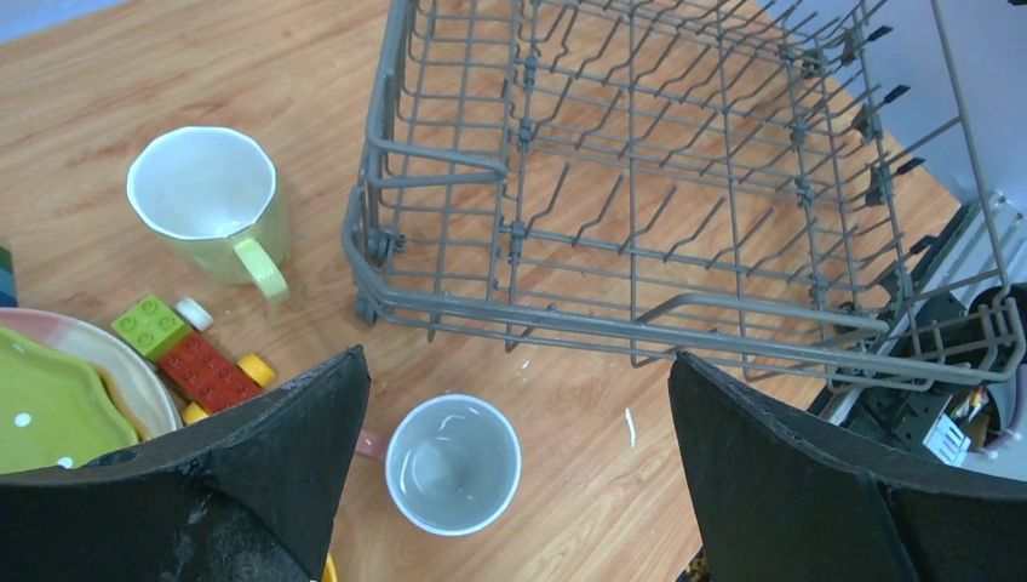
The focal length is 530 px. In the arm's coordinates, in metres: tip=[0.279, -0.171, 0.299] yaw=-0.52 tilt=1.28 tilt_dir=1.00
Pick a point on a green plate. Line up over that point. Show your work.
Green plate: pixel (62, 423)
Spot straight below the gripper: (447, 451)
Gap right in the picture ≈ -0.225 m
Gap up in the picture ≈ 0.001 m
Picture right, in the arm's axes = (cos(yaw), sin(yaw)) = (cos(-0.52), sin(-0.52)) = (0.868, -0.497)
Picture up, in the arm's axes = (-sin(yaw), cos(yaw)) = (0.497, 0.868)
Move = gap right * picture right + gap up * picture up = -0.225 * (0.868, -0.497) + 0.001 * (0.497, 0.868) = (-0.195, 0.113) m
Target = tip + move = (0.279, -0.171) + (-0.195, 0.113) = (0.084, -0.058) m
Length of the move = sqrt((-0.195)^2 + 0.113^2) = 0.225 m
Lined up to begin with (within 0.02 m)? 0.225 >= 0.02, so no
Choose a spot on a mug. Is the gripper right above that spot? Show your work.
Mug: pixel (205, 200)
Spot straight below the gripper: (447, 451)
Gap right in the picture ≈ -0.190 m
Gap up in the picture ≈ 0.164 m
Picture right, in the arm's axes = (cos(yaw), sin(yaw)) = (cos(-0.52), sin(-0.52)) = (0.868, -0.497)
Picture up, in the arm's axes = (-sin(yaw), cos(yaw)) = (0.497, 0.868)
Move = gap right * picture right + gap up * picture up = -0.190 * (0.868, -0.497) + 0.164 * (0.497, 0.868) = (-0.083, 0.237) m
Target = tip + move = (0.279, -0.171) + (-0.083, 0.237) = (0.196, 0.066) m
Length of the move = sqrt((-0.083)^2 + 0.237^2) = 0.251 m
Lined up (within 0.02 m)? 0.251 >= 0.02, so no
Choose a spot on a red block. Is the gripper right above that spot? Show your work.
Red block: pixel (205, 372)
Spot straight below the gripper: (447, 451)
Gap right in the picture ≈ -0.173 m
Gap up in the picture ≈ 0.045 m
Picture right, in the arm's axes = (cos(yaw), sin(yaw)) = (cos(-0.52), sin(-0.52)) = (0.868, -0.497)
Picture up, in the arm's axes = (-sin(yaw), cos(yaw)) = (0.497, 0.868)
Move = gap right * picture right + gap up * picture up = -0.173 * (0.868, -0.497) + 0.045 * (0.497, 0.868) = (-0.128, 0.125) m
Target = tip + move = (0.279, -0.171) + (-0.128, 0.125) = (0.151, -0.046) m
Length of the move = sqrt((-0.128)^2 + 0.125^2) = 0.179 m
Lined up (within 0.02 m)? 0.179 >= 0.02, so no
